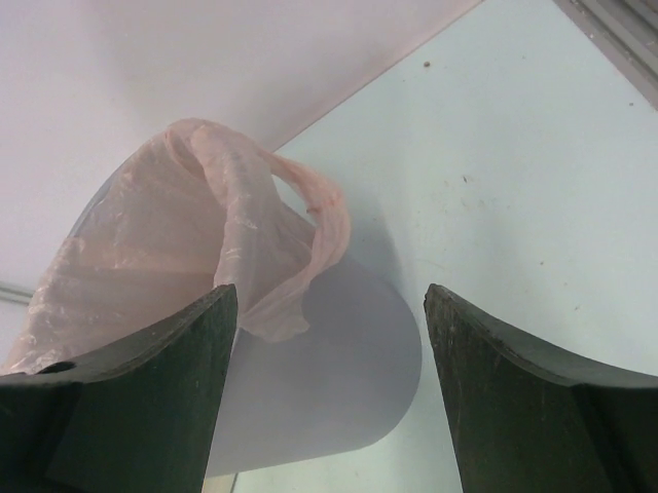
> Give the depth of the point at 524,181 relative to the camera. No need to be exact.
40 centimetres
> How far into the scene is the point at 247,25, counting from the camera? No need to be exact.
51 centimetres
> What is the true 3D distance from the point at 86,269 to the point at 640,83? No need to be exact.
53 centimetres
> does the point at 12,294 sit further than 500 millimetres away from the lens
yes
